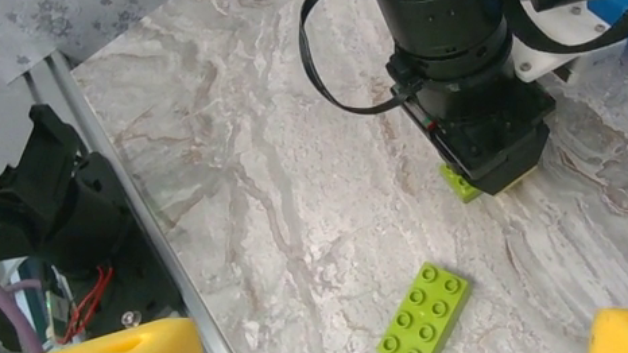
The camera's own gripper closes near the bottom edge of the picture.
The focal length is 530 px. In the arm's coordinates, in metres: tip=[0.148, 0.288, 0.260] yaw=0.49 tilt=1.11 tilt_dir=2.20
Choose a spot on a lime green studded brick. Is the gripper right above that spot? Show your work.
Lime green studded brick: pixel (421, 326)
Spot straight below the gripper: below the image
Gap right in the image: about -0.043 m
Gap up in the image: about 0.072 m
Image right, in the arm's axes = (cos(yaw), sin(yaw)) = (cos(0.49), sin(0.49)) = (0.882, 0.471)
Image up, in the arm's axes = (-sin(yaw), cos(yaw)) = (-0.471, 0.882)
Move = gap right * image right + gap up * image up = -0.043 * (0.882, 0.471) + 0.072 * (-0.471, 0.882) = (-0.072, 0.043) m
Target = tip + move = (0.148, 0.288) + (-0.072, 0.043) = (0.076, 0.331) m
Distance to move = sqrt((-0.072)^2 + 0.043^2) = 0.084 m
Lined up (within 0.02 m)? 0.084 >= 0.02, so no
